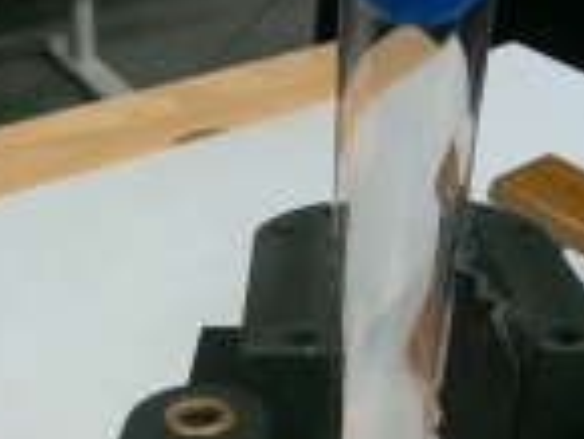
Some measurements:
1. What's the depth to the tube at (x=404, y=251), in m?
Maybe 0.077 m.
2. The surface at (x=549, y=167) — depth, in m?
Maybe 0.307 m.
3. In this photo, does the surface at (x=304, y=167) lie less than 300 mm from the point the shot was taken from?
no
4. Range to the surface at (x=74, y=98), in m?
It's 1.823 m away.
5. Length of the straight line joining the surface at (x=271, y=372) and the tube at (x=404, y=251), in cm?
Best guess: 1.6 cm.
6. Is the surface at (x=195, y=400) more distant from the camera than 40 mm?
yes
